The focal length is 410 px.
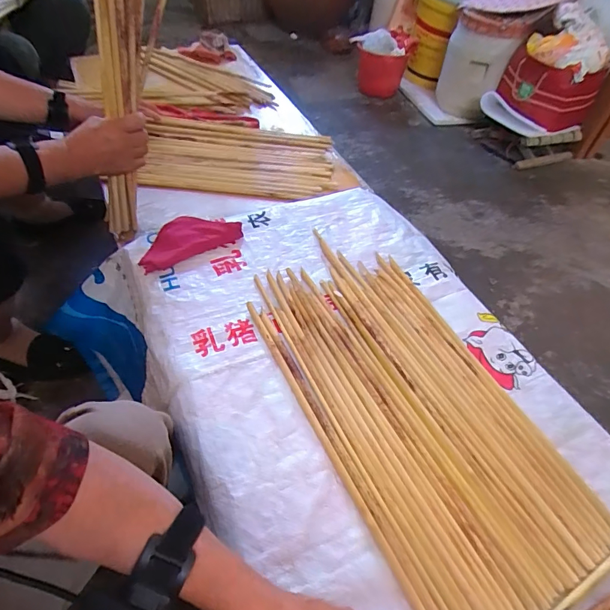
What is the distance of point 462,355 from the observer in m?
0.563

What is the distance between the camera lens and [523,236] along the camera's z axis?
3.920 feet

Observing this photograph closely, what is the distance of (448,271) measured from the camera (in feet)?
2.235

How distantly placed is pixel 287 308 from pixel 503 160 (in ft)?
3.980

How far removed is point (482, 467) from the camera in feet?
1.533

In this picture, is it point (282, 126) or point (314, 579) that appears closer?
point (314, 579)

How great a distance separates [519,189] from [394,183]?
15.56 inches

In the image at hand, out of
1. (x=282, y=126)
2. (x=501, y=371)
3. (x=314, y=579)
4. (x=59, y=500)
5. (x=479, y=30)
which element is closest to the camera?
(x=59, y=500)

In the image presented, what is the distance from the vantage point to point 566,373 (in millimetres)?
922

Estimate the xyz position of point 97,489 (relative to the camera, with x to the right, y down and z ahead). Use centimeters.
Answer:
(-14.6, 13.0, 28.8)

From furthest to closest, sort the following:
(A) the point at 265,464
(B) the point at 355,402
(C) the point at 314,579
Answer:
(B) the point at 355,402, (A) the point at 265,464, (C) the point at 314,579

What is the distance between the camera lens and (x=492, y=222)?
123.2 centimetres

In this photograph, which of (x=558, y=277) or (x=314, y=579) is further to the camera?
(x=558, y=277)

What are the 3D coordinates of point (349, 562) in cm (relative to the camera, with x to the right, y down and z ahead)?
(4.4, 25.2, 40.1)

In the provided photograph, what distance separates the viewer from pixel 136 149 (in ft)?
2.133

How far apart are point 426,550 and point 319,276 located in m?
0.393

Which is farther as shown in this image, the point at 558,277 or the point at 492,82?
the point at 492,82

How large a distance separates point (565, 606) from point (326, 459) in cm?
25.6

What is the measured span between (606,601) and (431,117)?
1551 millimetres

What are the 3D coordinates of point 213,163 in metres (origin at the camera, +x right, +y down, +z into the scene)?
(-0.207, -0.322, 0.930)

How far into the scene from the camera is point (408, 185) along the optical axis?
131.8cm

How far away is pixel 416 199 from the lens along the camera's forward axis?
1.289 metres

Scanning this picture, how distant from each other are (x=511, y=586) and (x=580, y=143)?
1491 mm
